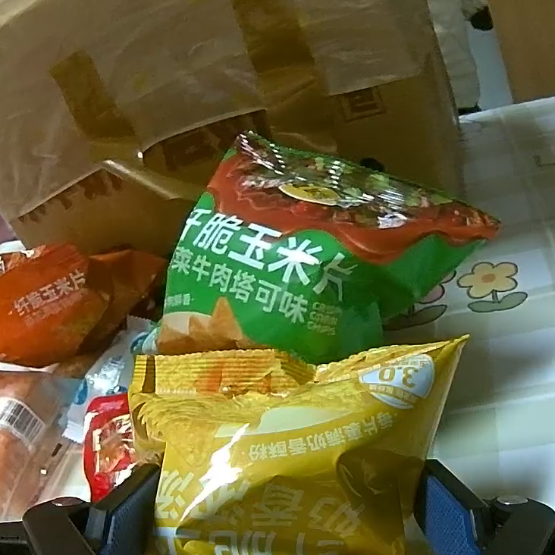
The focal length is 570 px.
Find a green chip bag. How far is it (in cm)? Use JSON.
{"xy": [316, 282], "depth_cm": 18.8}
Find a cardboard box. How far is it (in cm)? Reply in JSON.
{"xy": [195, 62], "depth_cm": 25.2}
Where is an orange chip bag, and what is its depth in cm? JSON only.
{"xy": [42, 305], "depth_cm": 26.6}
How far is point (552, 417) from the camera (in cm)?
19.4
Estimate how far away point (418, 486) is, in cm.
12.5
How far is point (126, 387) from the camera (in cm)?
26.6
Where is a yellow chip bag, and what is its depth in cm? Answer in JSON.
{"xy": [293, 440], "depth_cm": 12.0}
